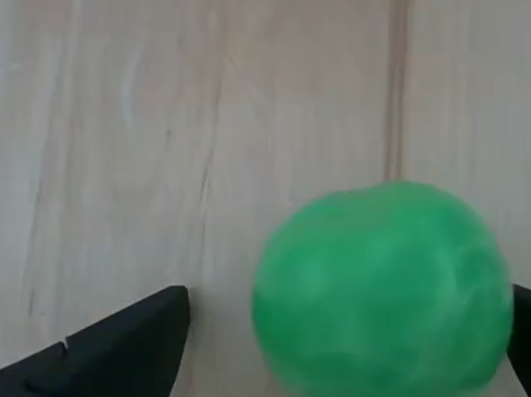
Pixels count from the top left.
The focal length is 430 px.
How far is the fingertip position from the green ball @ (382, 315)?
About 3.2 cm straight-line.
